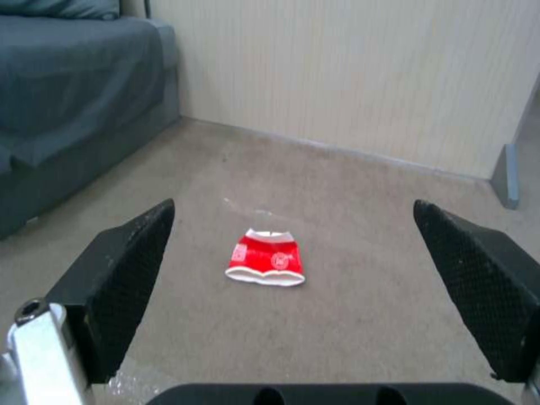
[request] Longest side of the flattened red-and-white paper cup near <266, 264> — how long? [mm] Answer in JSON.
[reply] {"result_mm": 155}
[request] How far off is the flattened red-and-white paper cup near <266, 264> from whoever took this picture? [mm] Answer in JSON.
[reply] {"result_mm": 603}
